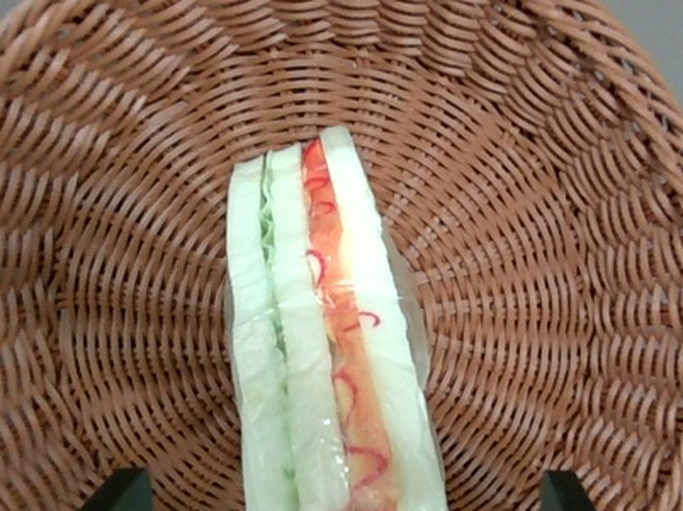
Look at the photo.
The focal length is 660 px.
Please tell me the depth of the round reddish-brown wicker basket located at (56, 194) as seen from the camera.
26.2 centimeters
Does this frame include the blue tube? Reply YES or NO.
NO
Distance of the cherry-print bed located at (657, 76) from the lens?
I can't tell, because I don't see any cherry-print bed.
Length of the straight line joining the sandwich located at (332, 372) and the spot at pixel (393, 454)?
2.7 centimeters
